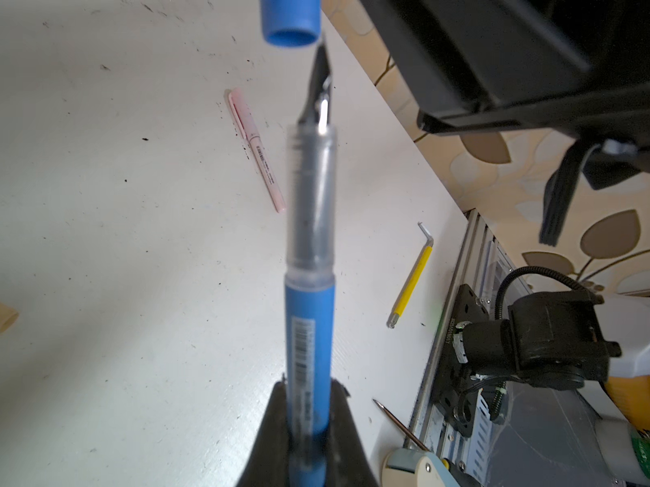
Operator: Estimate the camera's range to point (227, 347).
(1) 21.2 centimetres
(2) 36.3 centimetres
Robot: (1) 21.2 centimetres
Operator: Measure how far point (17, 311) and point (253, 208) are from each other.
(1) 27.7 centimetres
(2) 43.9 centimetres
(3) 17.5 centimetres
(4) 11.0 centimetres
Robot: (3) 17.5 centimetres
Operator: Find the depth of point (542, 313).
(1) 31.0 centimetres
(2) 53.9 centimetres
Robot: (1) 31.0 centimetres
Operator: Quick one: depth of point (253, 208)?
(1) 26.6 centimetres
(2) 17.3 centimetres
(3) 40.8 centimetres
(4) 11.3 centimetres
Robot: (1) 26.6 centimetres
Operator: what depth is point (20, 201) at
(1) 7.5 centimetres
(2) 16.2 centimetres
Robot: (2) 16.2 centimetres
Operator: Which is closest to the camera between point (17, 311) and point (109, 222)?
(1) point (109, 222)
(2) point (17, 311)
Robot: (2) point (17, 311)
